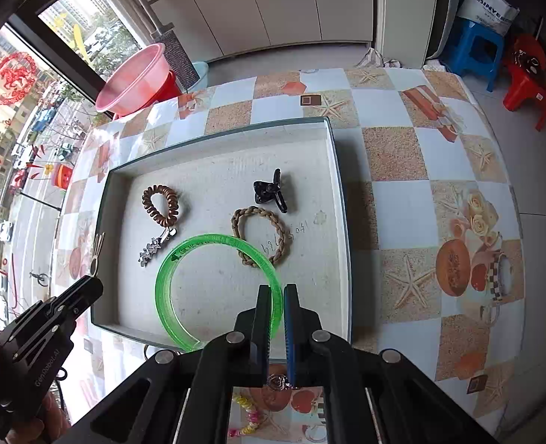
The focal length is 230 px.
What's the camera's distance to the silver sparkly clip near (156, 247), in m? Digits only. 0.229
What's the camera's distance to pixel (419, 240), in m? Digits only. 0.177
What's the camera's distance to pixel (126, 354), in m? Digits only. 0.211
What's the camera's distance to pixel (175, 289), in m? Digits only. 0.215
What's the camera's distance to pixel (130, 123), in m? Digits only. 0.329
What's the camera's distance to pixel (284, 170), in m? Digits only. 0.224
